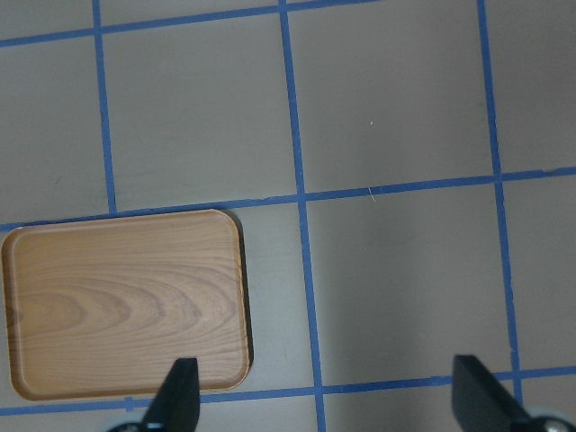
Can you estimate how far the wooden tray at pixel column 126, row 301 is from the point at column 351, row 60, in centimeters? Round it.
42 cm
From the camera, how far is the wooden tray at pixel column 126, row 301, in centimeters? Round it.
53 cm
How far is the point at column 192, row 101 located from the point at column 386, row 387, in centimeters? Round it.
44 cm
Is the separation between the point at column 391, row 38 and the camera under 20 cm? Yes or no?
no
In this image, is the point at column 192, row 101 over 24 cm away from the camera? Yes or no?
yes
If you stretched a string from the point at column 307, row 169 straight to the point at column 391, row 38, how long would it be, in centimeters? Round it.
20 cm
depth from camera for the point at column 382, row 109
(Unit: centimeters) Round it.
52 cm
